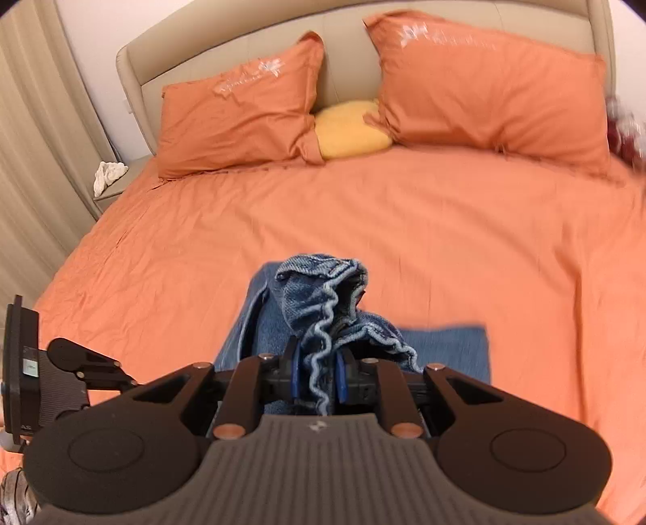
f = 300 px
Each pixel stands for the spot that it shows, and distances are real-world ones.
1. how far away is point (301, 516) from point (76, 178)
~1964 mm
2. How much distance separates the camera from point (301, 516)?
~35 mm
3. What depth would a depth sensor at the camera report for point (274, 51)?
~775 mm
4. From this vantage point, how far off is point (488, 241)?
~476 mm
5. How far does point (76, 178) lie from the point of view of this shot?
~1232 mm
